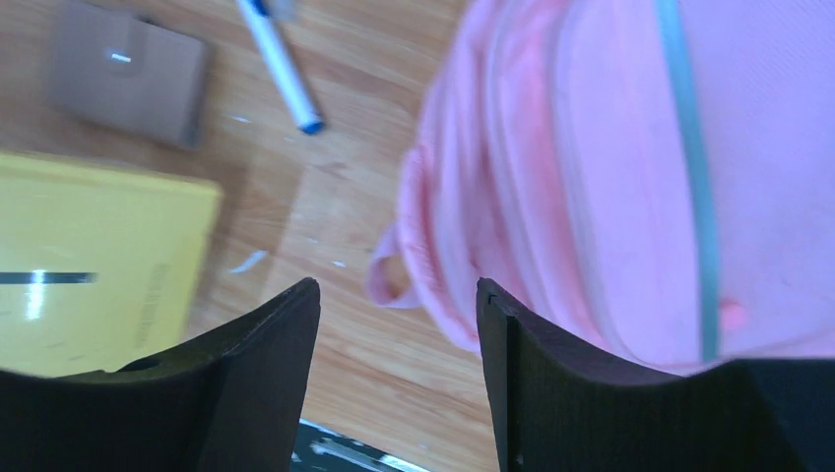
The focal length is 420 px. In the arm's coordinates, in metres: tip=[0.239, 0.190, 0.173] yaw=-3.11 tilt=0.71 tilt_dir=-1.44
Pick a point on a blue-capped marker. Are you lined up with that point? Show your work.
Blue-capped marker: at (283, 68)
Spot straight below the gripper: (417, 242)
Offset right in the image ≈ -0.094 m
Offset up in the image ≈ 0.108 m
Image right, in the arm's axes = (cos(yaw), sin(yaw)) = (cos(-3.11), sin(-3.11)) = (-1.000, -0.032)
Image up, in the arm's axes = (-sin(yaw), cos(yaw)) = (0.032, -1.000)
Move = offset right × image right + offset up × image up = -0.094 × (-1.000, -0.032) + 0.108 × (0.032, -1.000) = (0.097, -0.105) m
Target = tip + move = (0.239, 0.190) + (0.097, -0.105) = (0.336, 0.085) m
Distance to move = √(0.097² + (-0.105)²) = 0.143 m
Lined up (within 0.02 m)? 0.143 ≥ 0.02, so no
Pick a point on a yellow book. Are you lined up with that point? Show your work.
Yellow book: at (105, 226)
Spot straight below the gripper: (417, 242)
Offset right in the image ≈ -0.147 m
Offset up in the image ≈ 0.015 m
Image right, in the arm's axes = (cos(yaw), sin(yaw)) = (cos(-3.11), sin(-3.11)) = (-1.000, -0.032)
Image up, in the arm's axes = (-sin(yaw), cos(yaw)) = (0.032, -1.000)
Move = offset right × image right + offset up × image up = -0.147 × (-1.000, -0.032) + 0.015 × (0.032, -1.000) = (0.147, -0.010) m
Target = tip + move = (0.239, 0.190) + (0.147, -0.010) = (0.386, 0.180) m
Distance to move = √(0.147² + (-0.010)²) = 0.147 m
Lined up (within 0.02 m)? 0.147 ≥ 0.02, so no
